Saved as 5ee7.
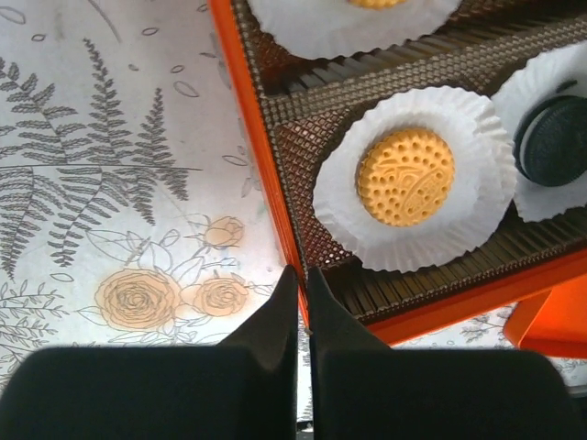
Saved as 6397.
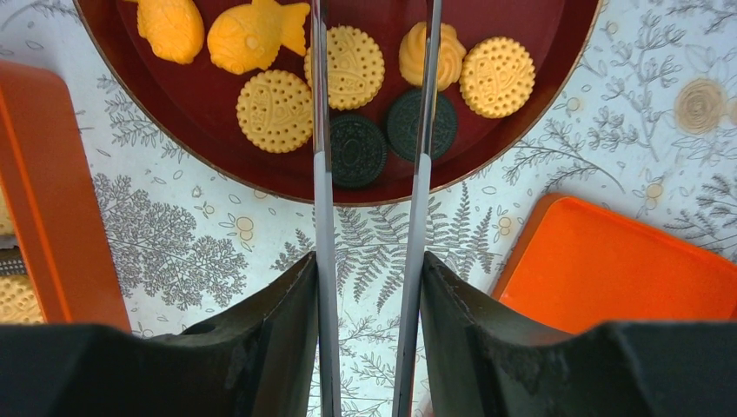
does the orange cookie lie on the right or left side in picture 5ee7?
right

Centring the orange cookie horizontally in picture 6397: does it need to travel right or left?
left

